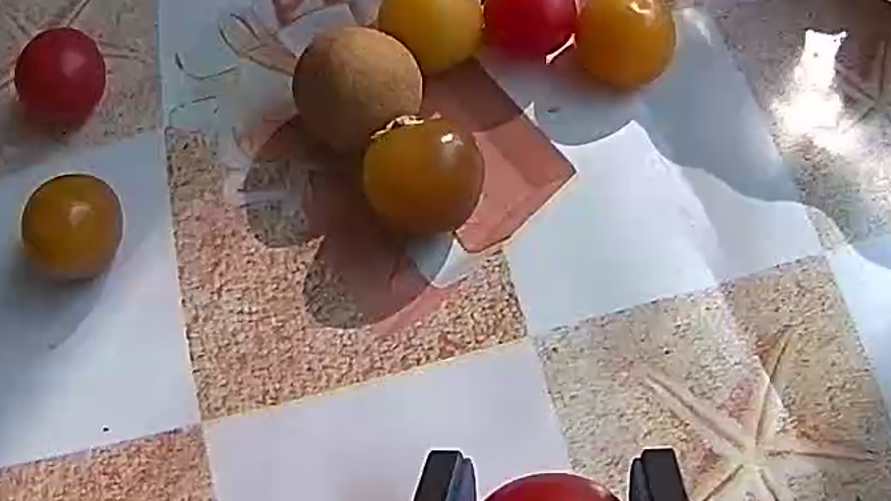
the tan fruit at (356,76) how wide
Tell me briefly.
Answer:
Just about 0.025 meters.
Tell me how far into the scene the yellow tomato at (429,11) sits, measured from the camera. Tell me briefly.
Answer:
0.159 meters, roughly.
